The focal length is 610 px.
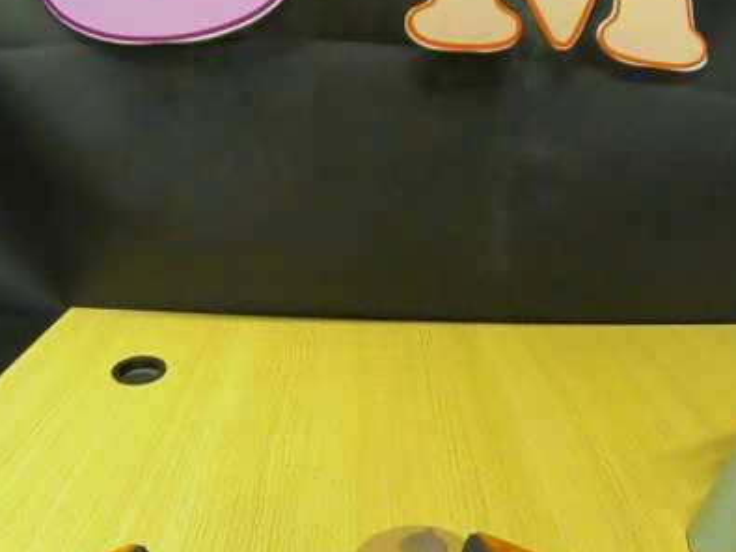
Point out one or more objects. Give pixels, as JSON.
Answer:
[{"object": "yellow wooden desktop", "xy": [276, 433]}]

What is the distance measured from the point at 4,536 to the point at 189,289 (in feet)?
1.433

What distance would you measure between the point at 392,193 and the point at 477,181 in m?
0.104

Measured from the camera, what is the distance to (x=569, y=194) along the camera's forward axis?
0.713 metres

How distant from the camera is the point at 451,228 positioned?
0.721 meters

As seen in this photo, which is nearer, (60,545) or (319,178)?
(60,545)

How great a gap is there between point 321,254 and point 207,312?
17.2 centimetres

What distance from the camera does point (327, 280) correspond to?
740mm

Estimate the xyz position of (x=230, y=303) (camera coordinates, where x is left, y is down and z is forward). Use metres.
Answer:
(0.175, 0.039, 0.741)

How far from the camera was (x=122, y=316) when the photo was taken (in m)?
0.720

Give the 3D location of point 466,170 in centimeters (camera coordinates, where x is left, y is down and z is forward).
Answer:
(-11.7, -14.0, 68.5)

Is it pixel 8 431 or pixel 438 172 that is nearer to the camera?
pixel 8 431

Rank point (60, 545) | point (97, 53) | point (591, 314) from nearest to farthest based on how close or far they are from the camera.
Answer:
point (60, 545) < point (97, 53) < point (591, 314)

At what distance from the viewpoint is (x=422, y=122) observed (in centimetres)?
65.0

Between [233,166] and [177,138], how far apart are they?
2.89 inches

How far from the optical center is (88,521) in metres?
0.371

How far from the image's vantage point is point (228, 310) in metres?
0.746

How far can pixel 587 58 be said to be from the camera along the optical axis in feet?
2.063
